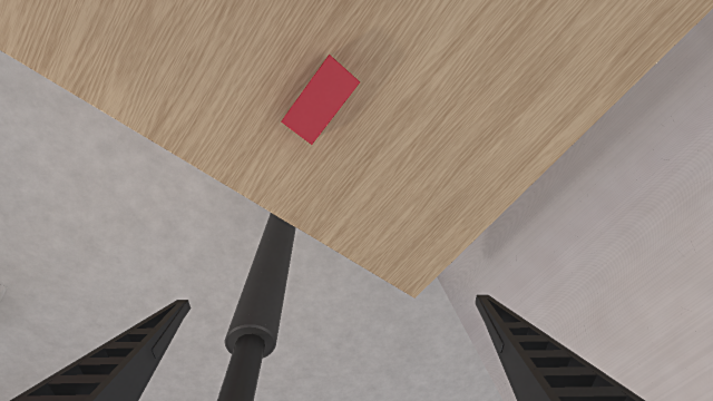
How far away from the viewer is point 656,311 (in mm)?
406

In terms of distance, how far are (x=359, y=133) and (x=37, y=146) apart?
48.01 inches

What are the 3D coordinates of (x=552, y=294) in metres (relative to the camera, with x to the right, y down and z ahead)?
(0.345, 0.166, 0.528)

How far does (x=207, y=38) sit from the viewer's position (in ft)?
1.17

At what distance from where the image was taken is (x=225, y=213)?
45.83 inches

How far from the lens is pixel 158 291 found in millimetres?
1280

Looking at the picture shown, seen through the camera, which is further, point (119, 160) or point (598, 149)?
point (119, 160)

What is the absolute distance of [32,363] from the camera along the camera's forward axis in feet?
4.50

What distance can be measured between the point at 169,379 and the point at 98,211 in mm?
941

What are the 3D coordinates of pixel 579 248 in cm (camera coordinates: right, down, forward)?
(39.8, 8.6, 53.3)

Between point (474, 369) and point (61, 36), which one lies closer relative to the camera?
point (61, 36)

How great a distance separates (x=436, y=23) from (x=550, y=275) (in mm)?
474

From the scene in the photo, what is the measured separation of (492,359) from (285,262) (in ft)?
1.57

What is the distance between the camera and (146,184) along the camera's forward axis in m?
1.09

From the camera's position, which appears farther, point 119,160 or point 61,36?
point 119,160

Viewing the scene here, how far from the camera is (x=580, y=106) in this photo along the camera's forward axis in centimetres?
43.7

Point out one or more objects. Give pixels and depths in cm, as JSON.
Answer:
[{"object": "block", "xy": [320, 100], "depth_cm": 36.2}]

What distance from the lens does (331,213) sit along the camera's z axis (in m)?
0.47
